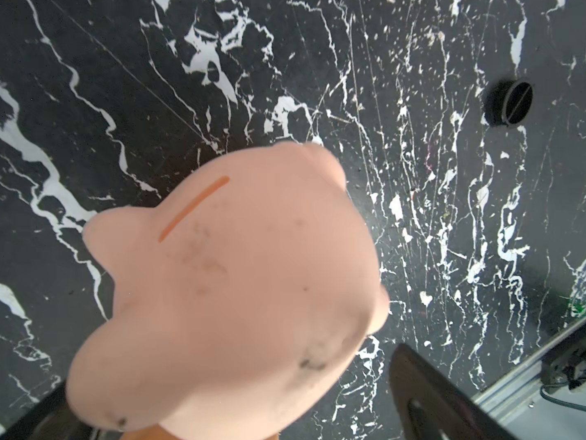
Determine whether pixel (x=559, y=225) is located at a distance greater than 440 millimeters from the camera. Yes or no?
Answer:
no
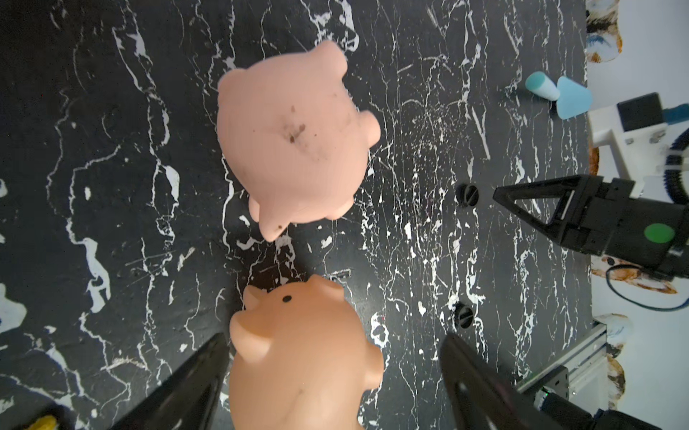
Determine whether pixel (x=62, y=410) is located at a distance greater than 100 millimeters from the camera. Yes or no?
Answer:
yes
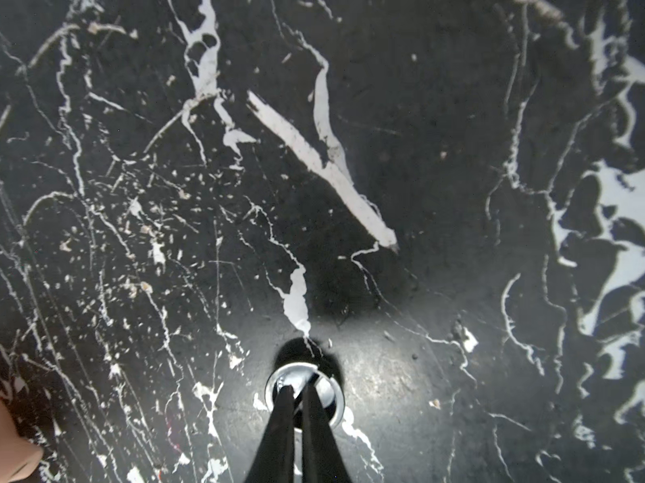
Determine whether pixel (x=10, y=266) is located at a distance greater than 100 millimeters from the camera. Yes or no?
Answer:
yes
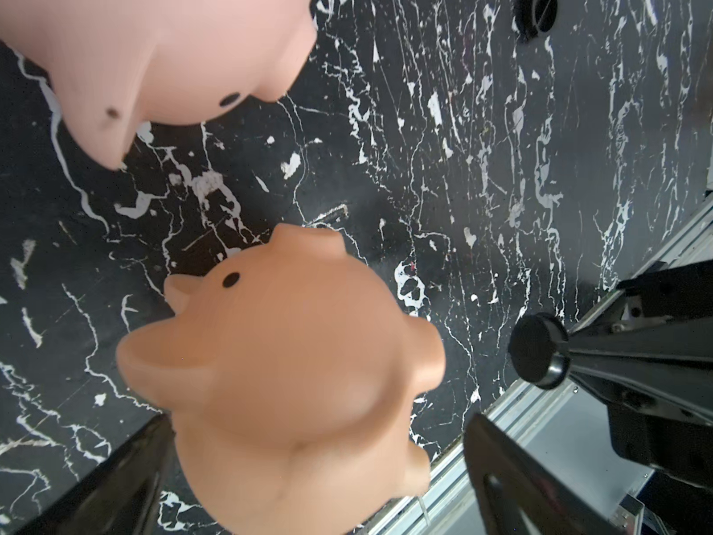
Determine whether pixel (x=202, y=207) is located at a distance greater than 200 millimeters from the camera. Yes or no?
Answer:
no
